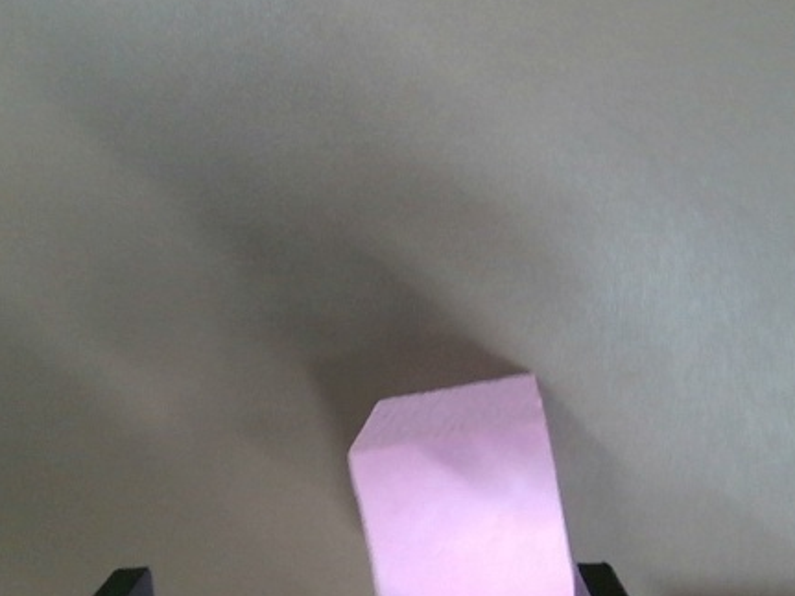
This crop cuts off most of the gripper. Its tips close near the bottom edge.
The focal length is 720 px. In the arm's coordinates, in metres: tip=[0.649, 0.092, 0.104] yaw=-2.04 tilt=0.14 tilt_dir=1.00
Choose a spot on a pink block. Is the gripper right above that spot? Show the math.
Pink block: at (456, 506)
Going straight down, the gripper lands at: (399, 498)
Error right in the picture ≈ 0.018 m
Error up in the picture ≈ -0.002 m
Picture right, in the arm's axes = (cos(yaw), sin(yaw)) = (cos(-2.04), sin(-2.04)) = (-0.452, -0.892)
Picture up, in the arm's axes = (-sin(yaw), cos(yaw)) = (0.892, -0.452)
Move = error right × picture right + error up × picture up = 0.018 × (-0.452, -0.892) + (-0.002) × (0.892, -0.452) = (-0.010, -0.015) m
Goal = tip + move = (0.649, 0.092) + (-0.010, -0.015) = (0.639, 0.077) m
Distance to move = √((-0.010)² + (-0.015)²) = 0.018 m
Lined up (within 0.02 m)? 0.018 < 0.02, so yes
